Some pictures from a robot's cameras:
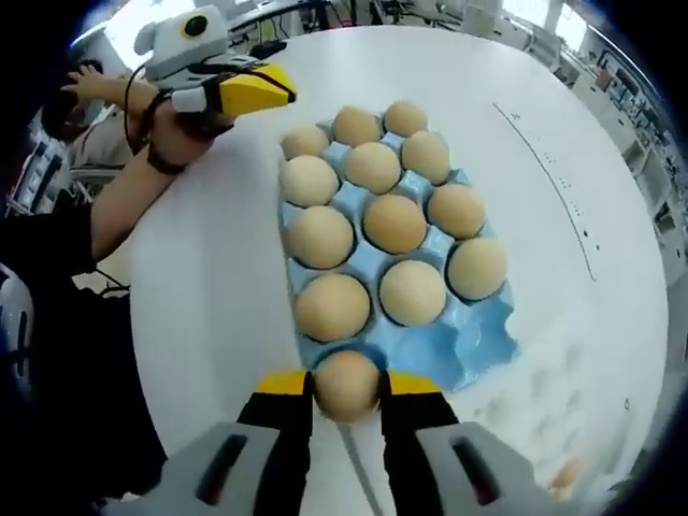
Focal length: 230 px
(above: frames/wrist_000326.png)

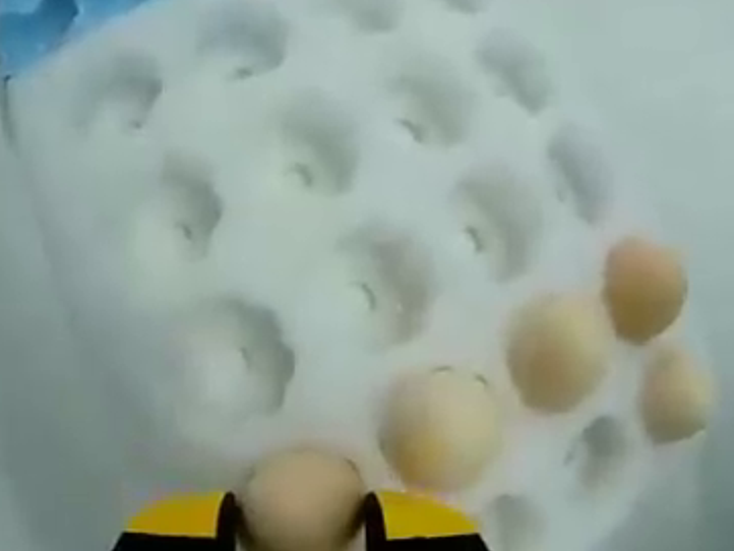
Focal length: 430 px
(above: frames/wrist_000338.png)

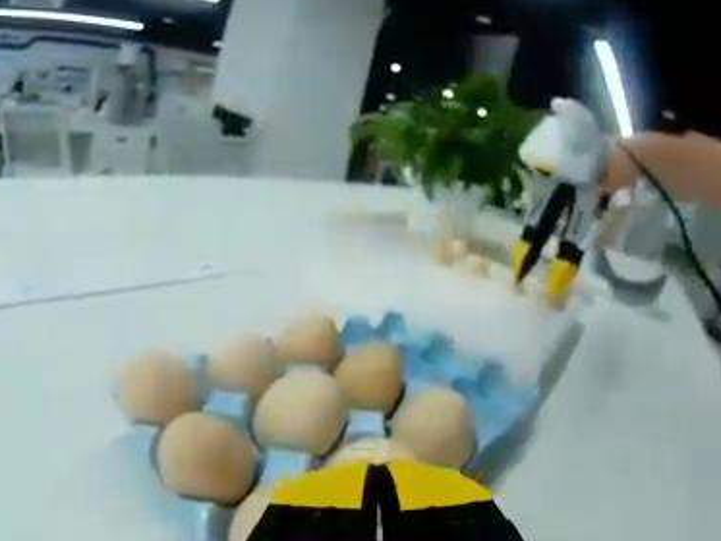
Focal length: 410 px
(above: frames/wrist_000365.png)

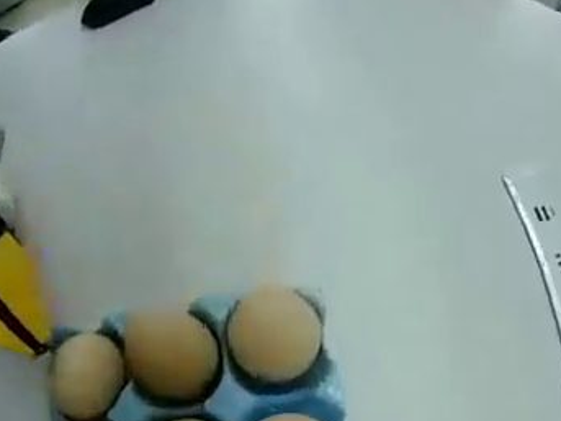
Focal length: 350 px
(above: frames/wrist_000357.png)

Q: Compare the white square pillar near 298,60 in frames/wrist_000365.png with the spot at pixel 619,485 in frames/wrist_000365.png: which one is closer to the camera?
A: The spot at pixel 619,485 in frames/wrist_000365.png.
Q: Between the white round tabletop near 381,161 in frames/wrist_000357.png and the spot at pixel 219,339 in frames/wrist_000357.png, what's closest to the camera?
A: The spot at pixel 219,339 in frames/wrist_000357.png.
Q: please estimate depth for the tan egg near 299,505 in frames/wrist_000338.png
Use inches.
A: About 3.7 inches.
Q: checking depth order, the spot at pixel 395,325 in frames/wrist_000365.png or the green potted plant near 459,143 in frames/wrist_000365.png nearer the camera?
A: The spot at pixel 395,325 in frames/wrist_000365.png.
